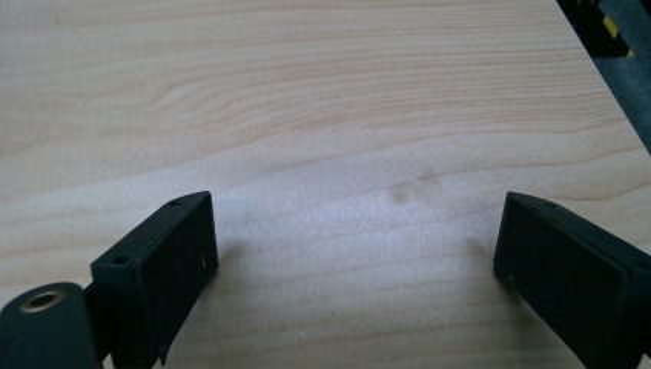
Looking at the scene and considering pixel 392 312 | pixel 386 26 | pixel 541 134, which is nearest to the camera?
pixel 392 312

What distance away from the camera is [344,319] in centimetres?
9.2

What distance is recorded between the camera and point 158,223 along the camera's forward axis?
6.9 cm

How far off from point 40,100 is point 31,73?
19 millimetres

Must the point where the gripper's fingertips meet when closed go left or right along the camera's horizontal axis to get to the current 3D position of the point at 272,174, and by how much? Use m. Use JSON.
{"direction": "left", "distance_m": 0.027}

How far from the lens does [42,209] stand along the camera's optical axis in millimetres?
110

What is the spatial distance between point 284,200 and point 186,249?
42mm

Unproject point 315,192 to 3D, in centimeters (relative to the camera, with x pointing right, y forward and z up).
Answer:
(-0.3, 11.1, -0.3)

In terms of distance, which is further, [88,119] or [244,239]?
[88,119]

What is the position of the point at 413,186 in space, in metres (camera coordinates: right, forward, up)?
(0.030, 0.112, -0.001)

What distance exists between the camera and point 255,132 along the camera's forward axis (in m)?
0.12

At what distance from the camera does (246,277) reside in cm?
9.8

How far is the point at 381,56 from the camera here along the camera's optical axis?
142mm

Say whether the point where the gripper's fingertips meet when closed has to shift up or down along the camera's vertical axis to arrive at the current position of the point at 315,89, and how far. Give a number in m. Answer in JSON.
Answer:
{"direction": "up", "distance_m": 0.044}

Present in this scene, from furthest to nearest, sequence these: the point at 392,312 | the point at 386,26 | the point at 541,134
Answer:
the point at 386,26 → the point at 541,134 → the point at 392,312

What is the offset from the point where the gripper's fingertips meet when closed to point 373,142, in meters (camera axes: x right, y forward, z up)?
(0.009, 0.008, 0.022)

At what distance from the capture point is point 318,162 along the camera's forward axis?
0.12m

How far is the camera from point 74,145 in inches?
4.81

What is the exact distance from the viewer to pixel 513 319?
3.60 inches

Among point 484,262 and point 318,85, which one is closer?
point 484,262

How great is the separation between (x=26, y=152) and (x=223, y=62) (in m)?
0.08

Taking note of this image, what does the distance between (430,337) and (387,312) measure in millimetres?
13

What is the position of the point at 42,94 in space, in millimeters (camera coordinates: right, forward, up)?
(-115, 135, 36)

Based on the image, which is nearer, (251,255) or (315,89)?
(251,255)

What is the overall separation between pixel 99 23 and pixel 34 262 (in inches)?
4.51

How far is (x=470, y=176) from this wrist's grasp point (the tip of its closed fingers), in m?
0.04

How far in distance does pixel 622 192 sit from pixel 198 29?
7.00 inches
